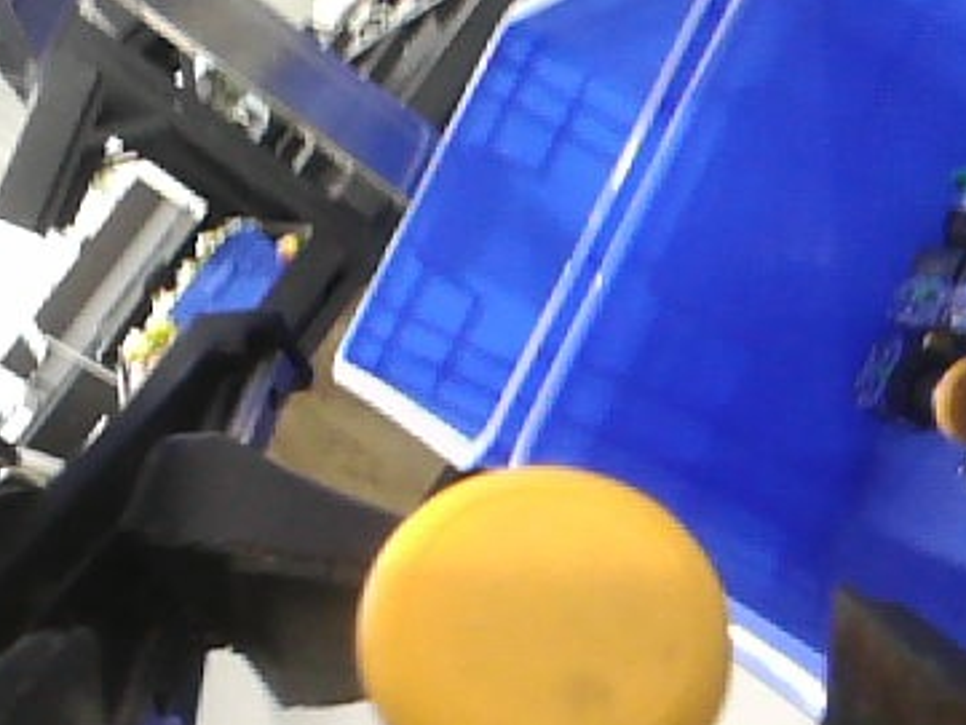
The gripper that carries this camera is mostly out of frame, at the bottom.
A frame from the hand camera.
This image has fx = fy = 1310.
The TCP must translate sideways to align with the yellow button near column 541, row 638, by 0.7 centimeters right.
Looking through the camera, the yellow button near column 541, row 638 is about 13.1 centimeters away.
